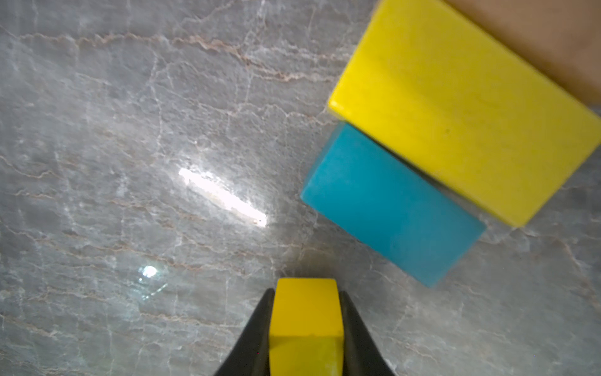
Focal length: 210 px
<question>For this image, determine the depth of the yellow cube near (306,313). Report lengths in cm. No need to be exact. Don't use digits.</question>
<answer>eight centimetres</answer>
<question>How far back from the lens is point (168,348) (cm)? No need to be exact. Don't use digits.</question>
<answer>twelve centimetres</answer>
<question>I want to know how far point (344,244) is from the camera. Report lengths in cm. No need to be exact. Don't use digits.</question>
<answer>ten centimetres</answer>
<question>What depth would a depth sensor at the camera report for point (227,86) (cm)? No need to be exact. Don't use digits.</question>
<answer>eight centimetres</answer>
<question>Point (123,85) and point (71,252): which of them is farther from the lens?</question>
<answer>point (71,252)</answer>
